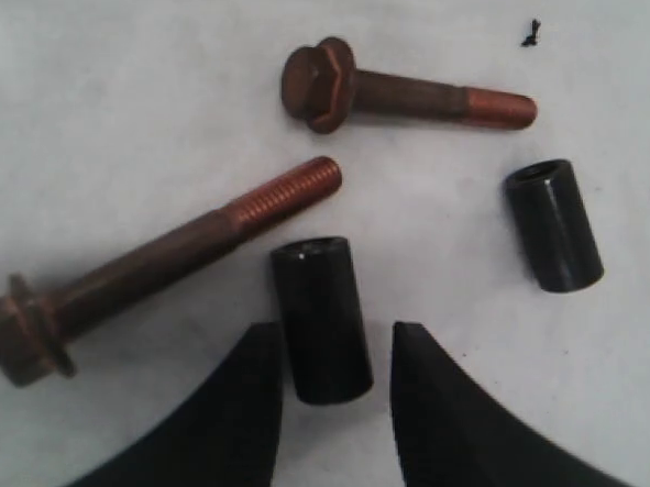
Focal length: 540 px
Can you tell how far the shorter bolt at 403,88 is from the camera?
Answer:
12.2 cm.
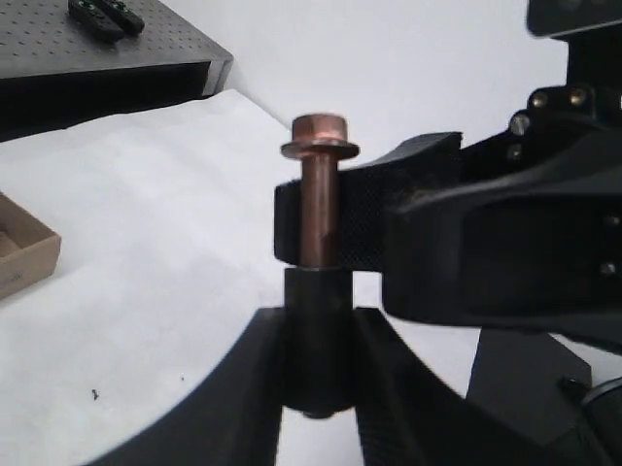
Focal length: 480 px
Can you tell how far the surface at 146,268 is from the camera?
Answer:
49.7 cm.
